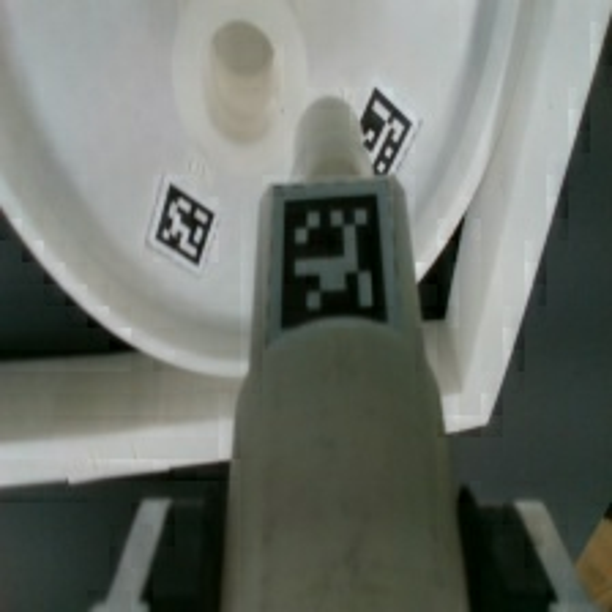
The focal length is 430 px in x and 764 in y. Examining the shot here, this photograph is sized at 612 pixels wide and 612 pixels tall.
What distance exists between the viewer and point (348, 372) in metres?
0.072

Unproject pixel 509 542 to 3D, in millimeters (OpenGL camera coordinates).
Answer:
(35, -24, -76)

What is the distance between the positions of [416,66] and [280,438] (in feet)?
0.431

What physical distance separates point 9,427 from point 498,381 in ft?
0.798

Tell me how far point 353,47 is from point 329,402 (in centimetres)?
11.9

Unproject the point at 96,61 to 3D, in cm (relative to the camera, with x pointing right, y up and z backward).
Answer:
(-7.9, 5.0, -16.1)

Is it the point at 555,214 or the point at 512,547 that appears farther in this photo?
the point at 555,214

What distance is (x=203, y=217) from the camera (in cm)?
19.4

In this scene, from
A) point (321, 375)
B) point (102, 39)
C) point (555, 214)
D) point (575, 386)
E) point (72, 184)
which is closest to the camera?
point (321, 375)

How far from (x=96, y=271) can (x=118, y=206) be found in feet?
0.067

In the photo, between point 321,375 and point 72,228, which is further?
point 72,228

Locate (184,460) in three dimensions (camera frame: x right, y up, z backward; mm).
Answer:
(-65, -46, -224)

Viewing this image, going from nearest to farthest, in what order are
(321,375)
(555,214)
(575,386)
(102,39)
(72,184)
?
(321,375) < (102,39) < (72,184) < (555,214) < (575,386)

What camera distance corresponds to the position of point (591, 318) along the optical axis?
24.7 cm

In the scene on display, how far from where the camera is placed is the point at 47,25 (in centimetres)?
15.4

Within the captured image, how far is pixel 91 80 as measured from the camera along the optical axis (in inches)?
6.44

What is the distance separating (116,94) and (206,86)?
0.039 metres

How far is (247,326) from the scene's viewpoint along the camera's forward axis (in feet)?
0.724

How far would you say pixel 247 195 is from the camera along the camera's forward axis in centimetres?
19.1

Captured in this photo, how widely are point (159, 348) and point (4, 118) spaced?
80 mm

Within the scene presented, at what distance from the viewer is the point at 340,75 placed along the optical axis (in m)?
0.173

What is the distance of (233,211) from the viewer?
0.194 meters

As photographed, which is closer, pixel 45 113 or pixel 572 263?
pixel 45 113
